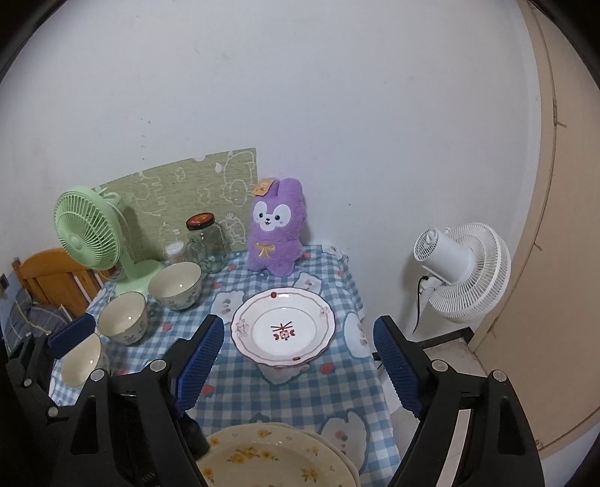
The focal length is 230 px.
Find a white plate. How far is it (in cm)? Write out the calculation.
Position in the image: (282, 327)
Edges: (231, 334), (334, 320)
Size in the image = √((334 - 231)² + (334 - 320)²) = 104 px
Actual size ≈ 17.4 cm
Distance from the camera = focal length · actual size / size in the image = 230 · 17.4 / 104 = 38.5 cm
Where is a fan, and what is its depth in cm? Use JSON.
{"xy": [467, 261], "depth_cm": 47.3}
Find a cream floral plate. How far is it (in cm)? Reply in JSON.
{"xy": [257, 453], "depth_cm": 19.9}
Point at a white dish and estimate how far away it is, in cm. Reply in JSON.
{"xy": [176, 286], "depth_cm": 46.9}
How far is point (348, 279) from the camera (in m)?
0.649
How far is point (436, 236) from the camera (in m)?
0.475
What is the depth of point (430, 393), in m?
0.065
